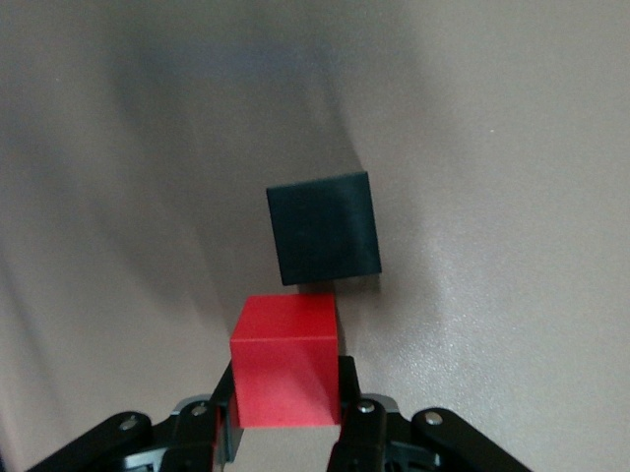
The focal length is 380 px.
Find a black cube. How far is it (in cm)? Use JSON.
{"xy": [324, 226], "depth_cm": 13.5}
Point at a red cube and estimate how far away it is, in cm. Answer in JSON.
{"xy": [286, 374], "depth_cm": 13.0}
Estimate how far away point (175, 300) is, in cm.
17.6
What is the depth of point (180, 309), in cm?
17.7
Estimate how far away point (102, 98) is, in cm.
16.8
